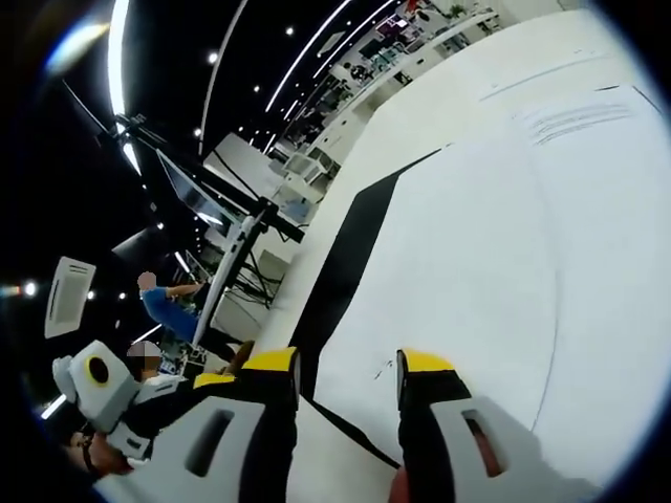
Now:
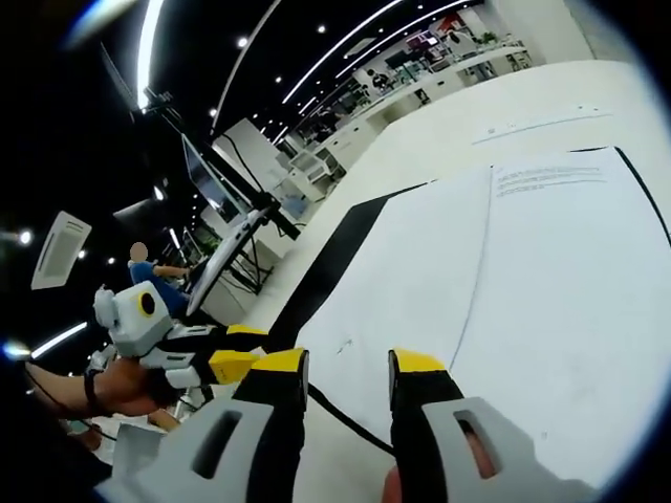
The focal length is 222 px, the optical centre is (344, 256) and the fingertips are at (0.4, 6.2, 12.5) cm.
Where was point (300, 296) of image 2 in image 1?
[317, 304]
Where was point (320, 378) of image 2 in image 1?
[357, 412]
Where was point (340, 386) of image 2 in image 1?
[385, 422]
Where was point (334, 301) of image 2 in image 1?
[358, 308]
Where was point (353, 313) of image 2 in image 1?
[387, 321]
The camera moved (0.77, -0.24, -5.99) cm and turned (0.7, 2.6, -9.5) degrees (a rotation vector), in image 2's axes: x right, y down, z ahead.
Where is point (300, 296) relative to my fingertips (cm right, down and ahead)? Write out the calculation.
Match in image 1: (317, 304)
Lens distortion: small
Corrected for the turn = (317, 304) rotated by (-0.7, -2.6, 9.5) degrees = (299, 301)
Parallax in y = 301 - 296 = 5 px, too small to triangulate
Depth ~ 34.1 cm
Right of the camera ~ -6.9 cm
Down from the camera ~ 6.3 cm
Offset = (right, down, depth) - fingertips = (-6.9, 6.3, 34.1) - (0.4, 6.2, 12.5) = (-7.3, 0.1, 21.6) cm
If I closed now, would that point be between the fingertips? no
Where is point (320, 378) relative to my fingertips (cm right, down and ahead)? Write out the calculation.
Match in image 1: (357, 412)
Lens distortion: too large to triangulate
Depth ~ 18.9 cm
Right of the camera ~ -2.3 cm
Down from the camera ~ 11.8 cm
Offset = (right, down, depth) - fingertips = (-2.3, 11.8, 18.9) - (0.4, 6.2, 12.5) = (-2.7, 5.6, 6.4) cm
If I closed now, would that point be between the fingertips? no
